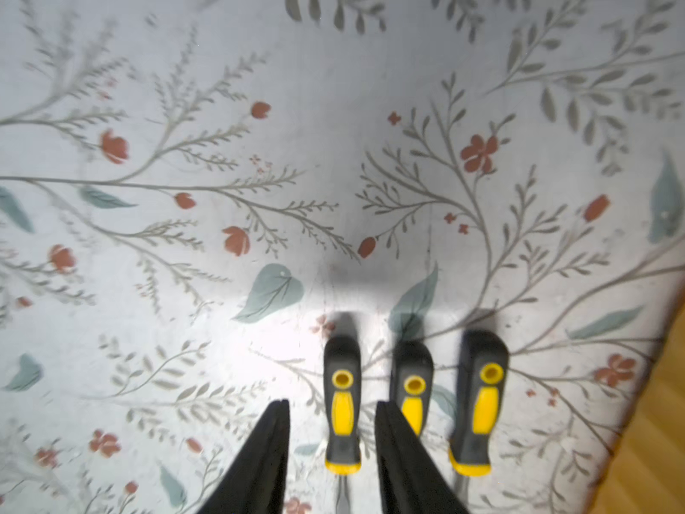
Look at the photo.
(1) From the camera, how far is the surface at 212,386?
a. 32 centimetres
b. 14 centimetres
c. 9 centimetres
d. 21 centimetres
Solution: b
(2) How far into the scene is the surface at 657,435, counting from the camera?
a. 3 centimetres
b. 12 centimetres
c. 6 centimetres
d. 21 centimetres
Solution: b
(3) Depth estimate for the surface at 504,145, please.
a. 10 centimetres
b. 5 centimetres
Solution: a
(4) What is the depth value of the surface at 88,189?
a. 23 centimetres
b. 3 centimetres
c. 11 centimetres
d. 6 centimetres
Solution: c
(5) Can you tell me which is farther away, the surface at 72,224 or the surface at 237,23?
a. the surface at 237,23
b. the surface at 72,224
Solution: b
